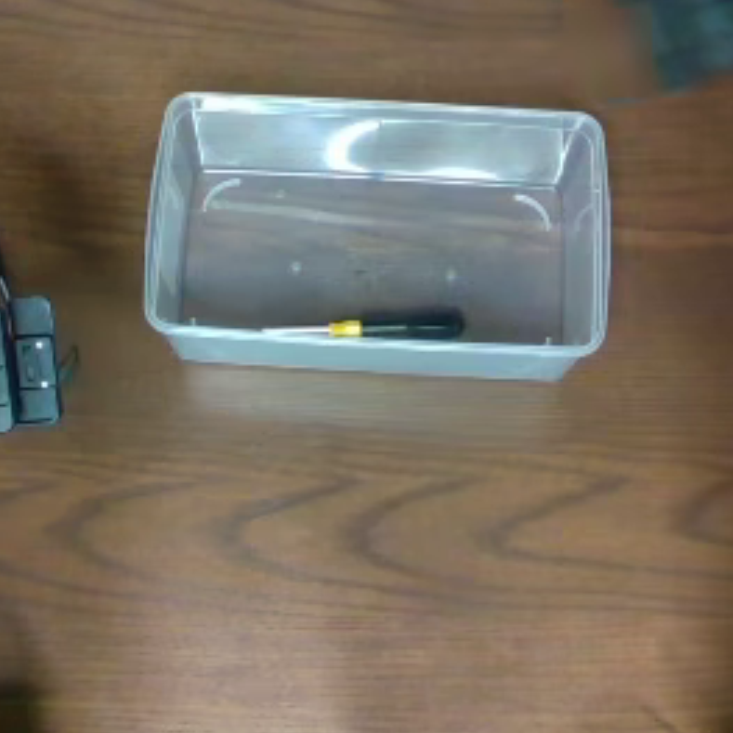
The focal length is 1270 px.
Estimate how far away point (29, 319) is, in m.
0.654
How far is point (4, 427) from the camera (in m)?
0.634
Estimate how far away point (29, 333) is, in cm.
65.5
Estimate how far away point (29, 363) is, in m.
0.651
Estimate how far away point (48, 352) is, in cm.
65.0
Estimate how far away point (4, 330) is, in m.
0.629
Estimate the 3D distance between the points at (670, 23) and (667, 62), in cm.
2.0
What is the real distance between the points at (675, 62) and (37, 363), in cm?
36.9
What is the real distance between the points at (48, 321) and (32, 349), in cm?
1.7
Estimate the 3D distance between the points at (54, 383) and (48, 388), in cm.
0.4
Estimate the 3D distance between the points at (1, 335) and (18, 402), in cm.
4.3
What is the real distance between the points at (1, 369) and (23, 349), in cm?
2.3
